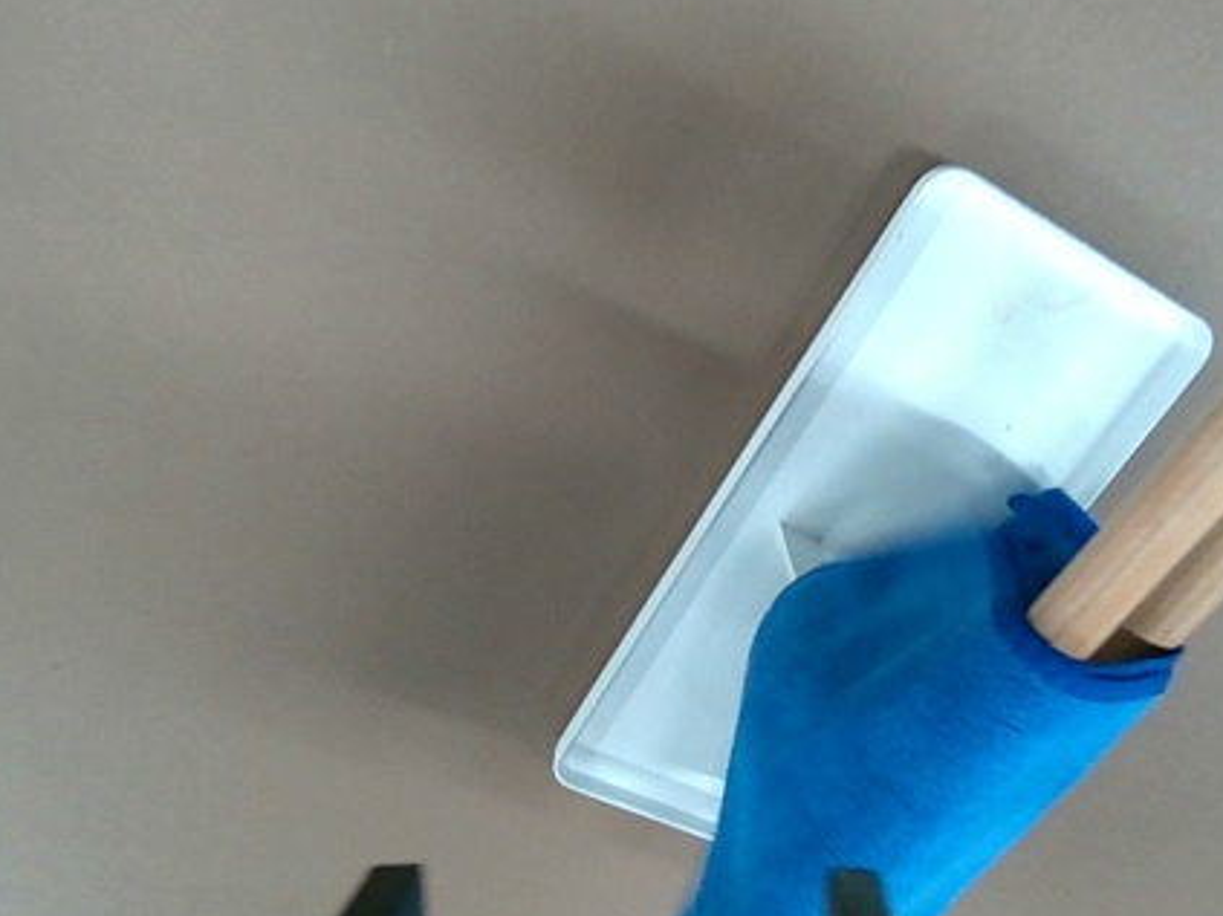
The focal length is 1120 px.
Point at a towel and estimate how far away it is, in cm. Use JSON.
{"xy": [915, 778], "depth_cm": 24.4}
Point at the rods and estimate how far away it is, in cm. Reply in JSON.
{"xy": [1218, 495], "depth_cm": 21.2}
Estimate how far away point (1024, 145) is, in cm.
31.3
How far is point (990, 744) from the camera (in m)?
0.235
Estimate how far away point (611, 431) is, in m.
0.344
